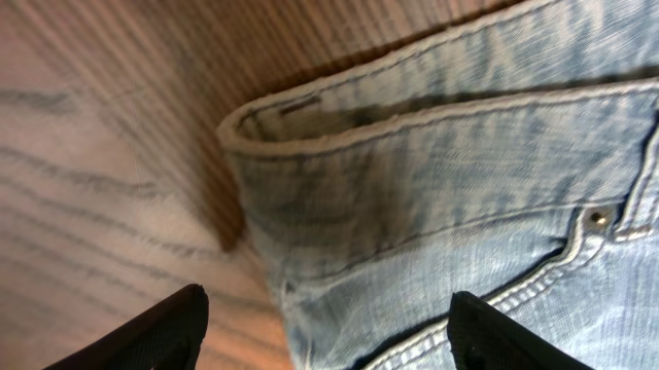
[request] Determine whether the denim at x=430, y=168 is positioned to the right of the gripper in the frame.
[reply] yes
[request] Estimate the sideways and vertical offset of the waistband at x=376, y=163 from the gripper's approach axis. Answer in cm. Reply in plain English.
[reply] In the end effector's frame, pointing the fingers straight at the waistband at x=376, y=163 calls for a shift of 1.5 centimeters right and 3.3 centimeters up.
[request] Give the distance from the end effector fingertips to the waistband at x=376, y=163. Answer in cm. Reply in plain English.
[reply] From the fingertips, the distance to the waistband at x=376, y=163 comes to 4.4 centimeters.
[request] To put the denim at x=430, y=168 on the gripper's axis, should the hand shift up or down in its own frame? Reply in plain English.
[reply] In gripper coordinates, the vertical direction toward the denim at x=430, y=168 is up.
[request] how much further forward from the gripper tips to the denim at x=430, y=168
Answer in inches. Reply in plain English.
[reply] Projected onto the approach axis, the distance from the fingertips to the denim at x=430, y=168 comes to 1.0 inches.
